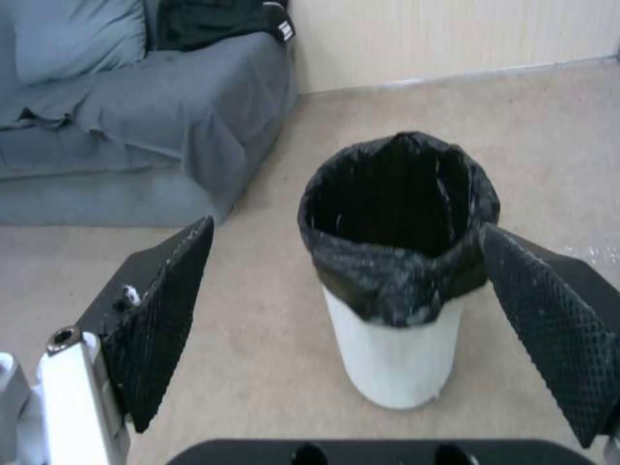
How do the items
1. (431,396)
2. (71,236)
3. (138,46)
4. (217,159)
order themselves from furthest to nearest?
(138,46) > (71,236) > (217,159) > (431,396)

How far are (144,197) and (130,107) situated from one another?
0.21m

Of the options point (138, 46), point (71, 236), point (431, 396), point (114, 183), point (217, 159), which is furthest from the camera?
point (138, 46)

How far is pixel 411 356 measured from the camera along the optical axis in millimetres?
412

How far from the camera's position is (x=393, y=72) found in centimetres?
131.0

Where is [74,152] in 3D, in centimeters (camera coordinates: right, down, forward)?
(-67.9, -18.0, 90.6)

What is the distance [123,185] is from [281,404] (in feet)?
2.41

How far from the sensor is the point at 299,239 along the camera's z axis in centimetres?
82.0

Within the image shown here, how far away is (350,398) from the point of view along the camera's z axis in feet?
1.72

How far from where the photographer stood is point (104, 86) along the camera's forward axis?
103.7 cm

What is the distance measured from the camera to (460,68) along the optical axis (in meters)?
1.23

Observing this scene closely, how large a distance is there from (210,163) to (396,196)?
1.632 feet

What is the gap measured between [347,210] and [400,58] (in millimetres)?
954

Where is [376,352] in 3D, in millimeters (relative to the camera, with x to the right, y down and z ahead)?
(91, 119, 428)

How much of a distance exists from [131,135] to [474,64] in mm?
1207

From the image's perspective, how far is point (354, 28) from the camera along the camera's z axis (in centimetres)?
127.6

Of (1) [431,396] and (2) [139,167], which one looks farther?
(2) [139,167]

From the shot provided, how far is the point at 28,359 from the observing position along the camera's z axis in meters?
0.76

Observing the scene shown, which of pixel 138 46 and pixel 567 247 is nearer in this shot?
pixel 567 247

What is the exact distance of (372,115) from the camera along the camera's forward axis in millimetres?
1179

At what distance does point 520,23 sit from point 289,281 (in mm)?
1090

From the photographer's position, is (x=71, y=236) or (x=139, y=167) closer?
(x=139, y=167)

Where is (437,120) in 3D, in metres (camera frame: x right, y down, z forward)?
(0.431, -0.291, 1.058)
